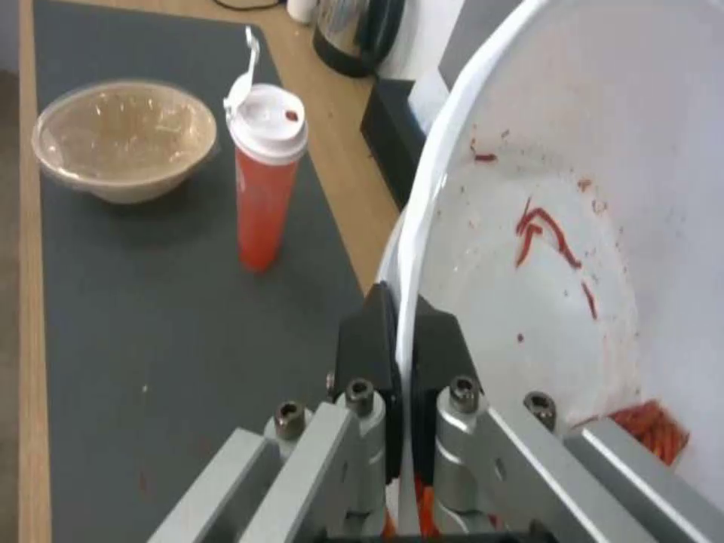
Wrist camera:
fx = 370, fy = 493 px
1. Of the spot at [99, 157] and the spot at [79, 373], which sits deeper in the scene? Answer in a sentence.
Measured from the camera, the farther of the spot at [99, 157] and the spot at [79, 373] is the spot at [99, 157].
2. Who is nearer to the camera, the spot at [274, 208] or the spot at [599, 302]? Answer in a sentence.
Between the spot at [599, 302] and the spot at [274, 208], the nearer to the camera turns out to be the spot at [599, 302].
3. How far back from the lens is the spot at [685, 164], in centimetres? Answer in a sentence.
The camera sees the spot at [685, 164] at a depth of 18.2 centimeters.
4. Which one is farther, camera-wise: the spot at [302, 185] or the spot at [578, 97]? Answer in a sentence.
Of the spot at [302, 185] and the spot at [578, 97], the more distant from the viewpoint is the spot at [302, 185].
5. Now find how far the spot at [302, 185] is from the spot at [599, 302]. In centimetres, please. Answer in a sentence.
Between the spot at [599, 302] and the spot at [302, 185], the distance is 52.5 centimeters.
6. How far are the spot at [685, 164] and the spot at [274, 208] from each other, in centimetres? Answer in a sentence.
As the crow flies, the spot at [685, 164] to the spot at [274, 208] is 39.6 centimeters.
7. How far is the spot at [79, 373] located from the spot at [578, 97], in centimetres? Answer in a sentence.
The spot at [578, 97] lies at a distance from the spot at [79, 373] of about 50.0 centimeters.
